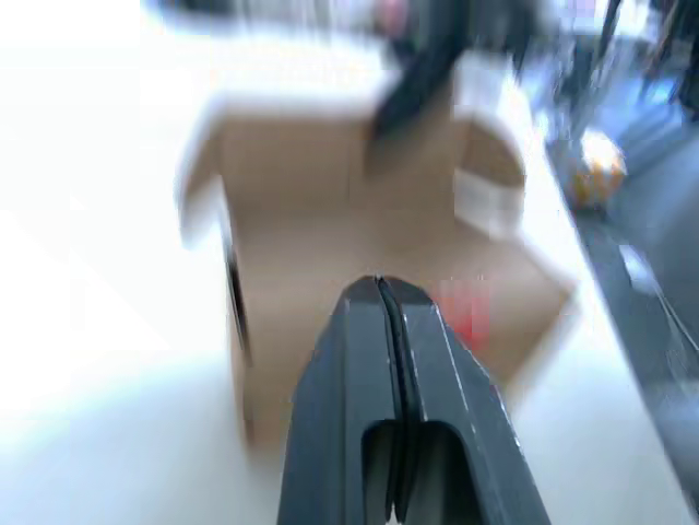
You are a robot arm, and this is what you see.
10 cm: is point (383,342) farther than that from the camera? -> No
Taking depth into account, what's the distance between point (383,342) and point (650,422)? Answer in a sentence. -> The direct distance between point (383,342) and point (650,422) works out to 23.2 cm.
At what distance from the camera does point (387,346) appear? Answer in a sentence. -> Relative to the camera, point (387,346) sits at a depth of 6.5 cm.
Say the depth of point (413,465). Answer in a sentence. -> The estimated depth of point (413,465) from the camera is 6.0 cm.
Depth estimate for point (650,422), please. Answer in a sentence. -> Looking through the camera, point (650,422) is about 22.4 cm away.
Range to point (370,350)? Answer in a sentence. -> Point (370,350) lies at roughly 6.4 cm from the camera.
